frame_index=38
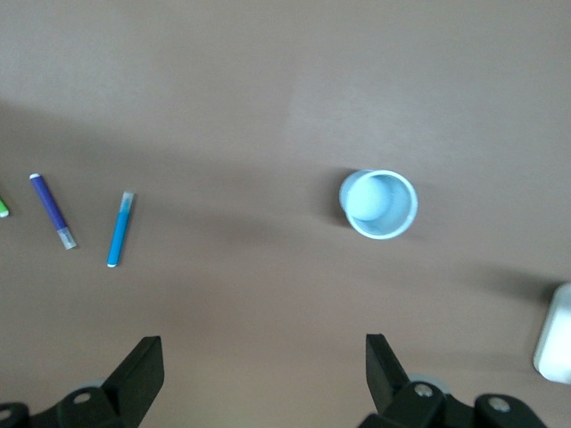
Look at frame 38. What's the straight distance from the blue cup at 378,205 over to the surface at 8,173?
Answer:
60.4 centimetres
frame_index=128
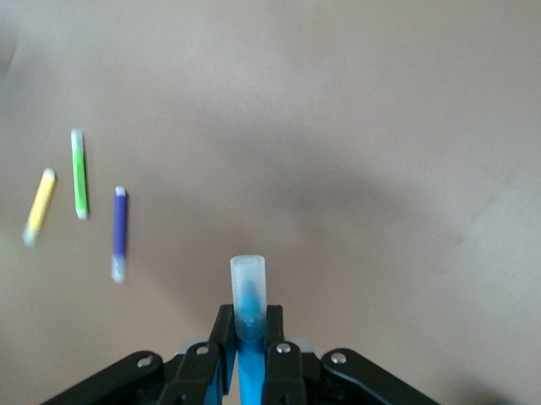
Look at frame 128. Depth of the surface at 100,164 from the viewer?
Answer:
50.0 centimetres
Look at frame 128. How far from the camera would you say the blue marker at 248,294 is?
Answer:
14.1 centimetres
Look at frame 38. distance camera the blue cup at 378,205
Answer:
53.4 centimetres
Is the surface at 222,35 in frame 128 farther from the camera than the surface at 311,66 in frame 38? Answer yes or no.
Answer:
no
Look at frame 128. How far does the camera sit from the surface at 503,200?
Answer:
29.7 centimetres
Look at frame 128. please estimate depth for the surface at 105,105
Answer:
49.6 centimetres
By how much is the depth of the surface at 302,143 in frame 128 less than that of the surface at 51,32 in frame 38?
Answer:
14.4 centimetres
